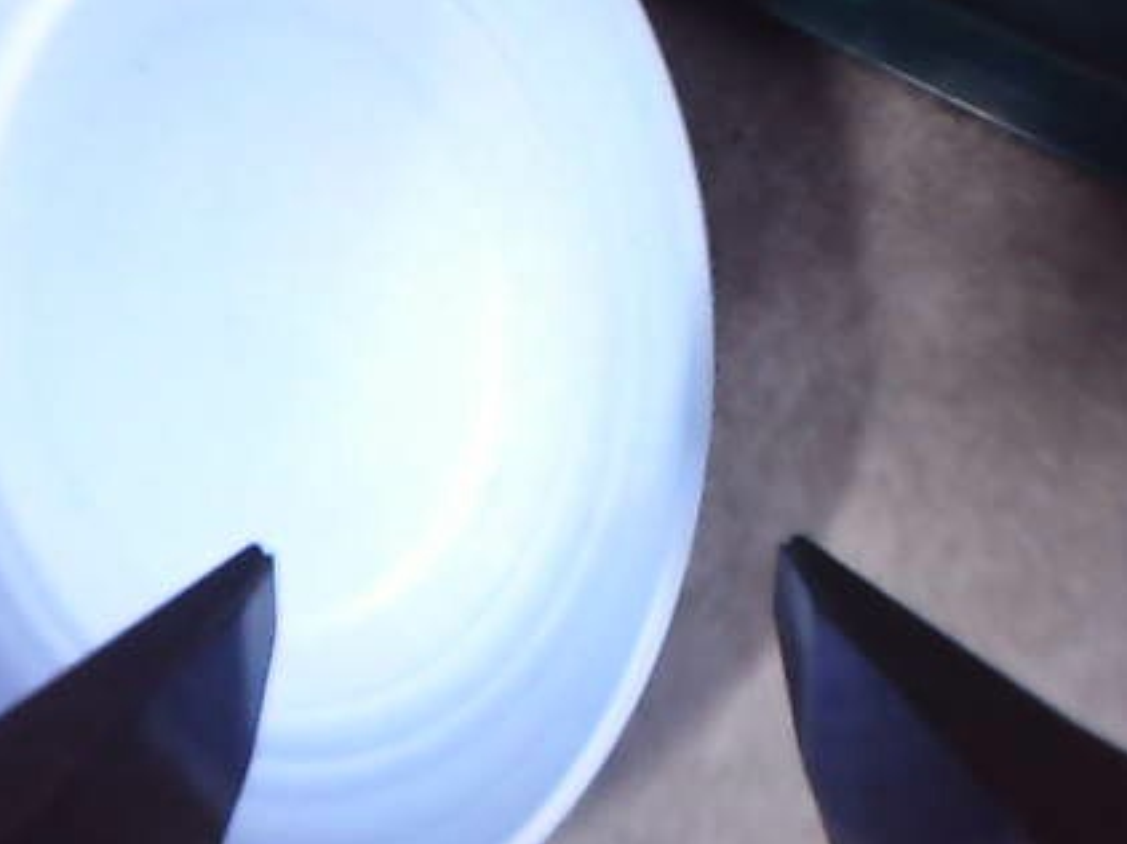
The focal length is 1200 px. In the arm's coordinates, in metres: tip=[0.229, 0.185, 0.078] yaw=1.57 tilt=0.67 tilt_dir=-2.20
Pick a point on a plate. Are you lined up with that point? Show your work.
Plate: at (249, 193)
Going straight down, the gripper lands at: (670, 529)
Error right in the picture: about -0.090 m
Error up in the picture: about 0.046 m
Picture right, in the arm's axes = (cos(yaw), sin(yaw)) = (cos(1.57), sin(1.57)) = (0.001, 1.000)
Picture up, in the arm's axes = (-sin(yaw), cos(yaw)) = (-1.000, 0.001)
Move = error right * picture right + error up * picture up = -0.090 * (0.001, 1.000) + 0.046 * (-1.000, 0.001) = (-0.046, -0.090) m
Target = tip + move = (0.229, 0.185) + (-0.046, -0.090) = (0.183, 0.095) m
Length of the move = sqrt((-0.046)^2 + (-0.090)^2) = 0.101 m
Lined up (within 0.02 m)? 0.101 >= 0.02, so no
